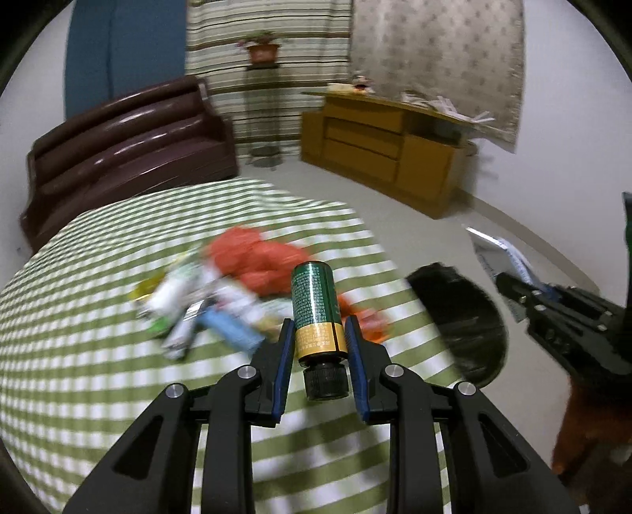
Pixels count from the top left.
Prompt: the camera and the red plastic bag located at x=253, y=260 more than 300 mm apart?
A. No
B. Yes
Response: A.

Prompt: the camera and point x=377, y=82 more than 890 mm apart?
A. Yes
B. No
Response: A.

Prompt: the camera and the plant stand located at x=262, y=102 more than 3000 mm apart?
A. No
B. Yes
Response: A.

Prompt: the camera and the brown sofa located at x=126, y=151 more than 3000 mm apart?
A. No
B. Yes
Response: A.

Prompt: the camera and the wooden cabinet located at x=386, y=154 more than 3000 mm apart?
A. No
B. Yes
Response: A.

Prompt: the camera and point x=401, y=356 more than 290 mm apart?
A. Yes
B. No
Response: B.

